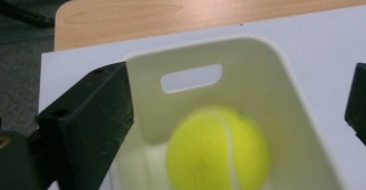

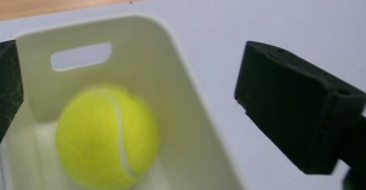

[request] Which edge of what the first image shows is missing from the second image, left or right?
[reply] Left.
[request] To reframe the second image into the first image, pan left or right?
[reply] Left.
